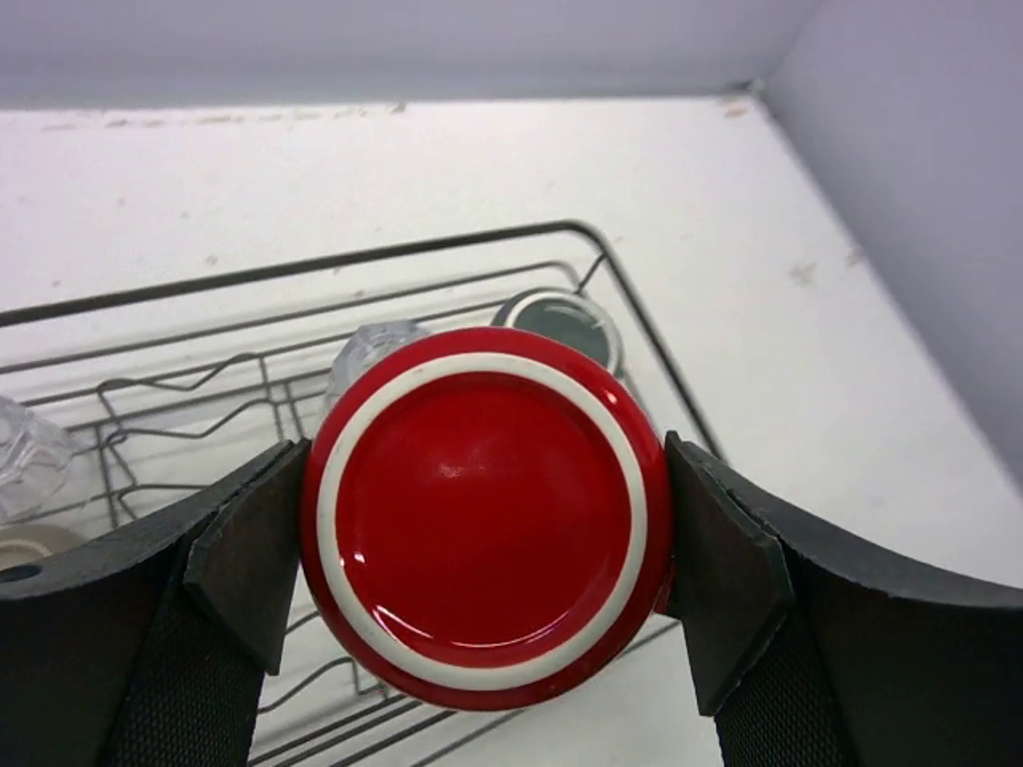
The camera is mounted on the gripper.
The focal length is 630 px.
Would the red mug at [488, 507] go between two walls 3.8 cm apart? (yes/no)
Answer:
No.
